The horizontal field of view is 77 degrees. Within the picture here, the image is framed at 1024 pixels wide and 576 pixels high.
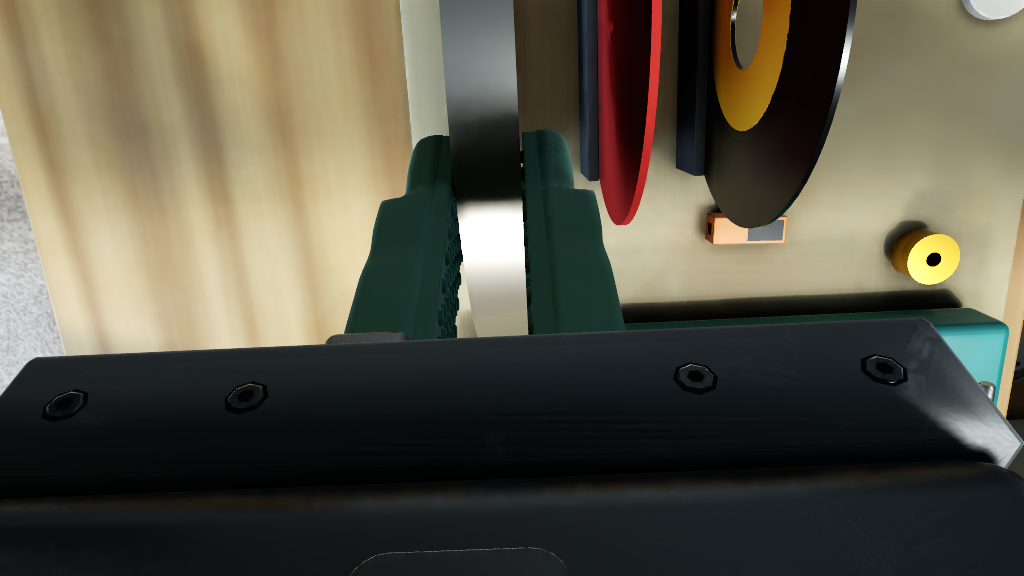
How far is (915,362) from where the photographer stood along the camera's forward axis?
72 mm

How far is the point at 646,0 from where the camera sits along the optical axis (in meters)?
0.208

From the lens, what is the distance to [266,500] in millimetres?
62

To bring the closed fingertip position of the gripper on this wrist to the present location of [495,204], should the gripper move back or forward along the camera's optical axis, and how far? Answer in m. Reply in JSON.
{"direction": "back", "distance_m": 0.023}

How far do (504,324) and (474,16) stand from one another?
3.03 inches

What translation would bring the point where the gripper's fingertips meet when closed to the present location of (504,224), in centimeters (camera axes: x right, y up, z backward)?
(0.3, -1.6, 2.0)

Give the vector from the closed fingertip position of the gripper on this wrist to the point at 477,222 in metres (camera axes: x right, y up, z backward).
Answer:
(-0.003, -0.015, 0.021)

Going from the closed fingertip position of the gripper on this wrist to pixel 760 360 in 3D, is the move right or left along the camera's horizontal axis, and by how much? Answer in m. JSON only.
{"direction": "right", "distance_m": 0.033}

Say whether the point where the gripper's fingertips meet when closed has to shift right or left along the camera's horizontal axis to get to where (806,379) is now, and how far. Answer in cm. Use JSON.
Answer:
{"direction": "right", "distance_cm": 3.7}

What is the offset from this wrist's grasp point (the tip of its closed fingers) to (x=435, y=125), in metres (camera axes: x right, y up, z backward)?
(-0.039, 0.064, -0.212)

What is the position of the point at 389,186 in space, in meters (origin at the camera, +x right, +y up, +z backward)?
(-0.074, 0.061, -0.390)

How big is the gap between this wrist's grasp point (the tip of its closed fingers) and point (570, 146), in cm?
22.5

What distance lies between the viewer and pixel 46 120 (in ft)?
1.245

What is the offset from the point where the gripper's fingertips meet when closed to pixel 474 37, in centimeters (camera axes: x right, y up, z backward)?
(-0.2, 1.9, 3.7)

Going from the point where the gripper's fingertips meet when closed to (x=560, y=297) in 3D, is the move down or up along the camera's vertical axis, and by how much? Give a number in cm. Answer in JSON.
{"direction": "down", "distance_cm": 3.1}

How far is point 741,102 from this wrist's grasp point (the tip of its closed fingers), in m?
0.172

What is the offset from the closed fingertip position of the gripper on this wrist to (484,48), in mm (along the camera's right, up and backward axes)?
(0, 17, 36)

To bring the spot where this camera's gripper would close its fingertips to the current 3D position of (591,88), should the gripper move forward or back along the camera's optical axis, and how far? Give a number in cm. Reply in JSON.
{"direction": "forward", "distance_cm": 16.8}
